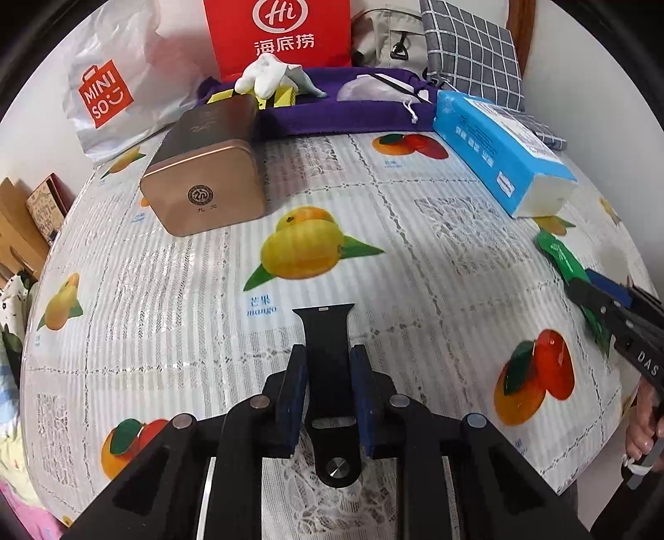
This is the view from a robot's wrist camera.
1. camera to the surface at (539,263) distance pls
Roughly 0.152 meters
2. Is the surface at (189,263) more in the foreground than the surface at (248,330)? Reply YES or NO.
NO
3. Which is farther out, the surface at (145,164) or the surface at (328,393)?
The surface at (145,164)
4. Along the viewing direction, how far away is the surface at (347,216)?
Roughly 0.175 meters
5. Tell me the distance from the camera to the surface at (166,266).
Roughly 0.160 meters
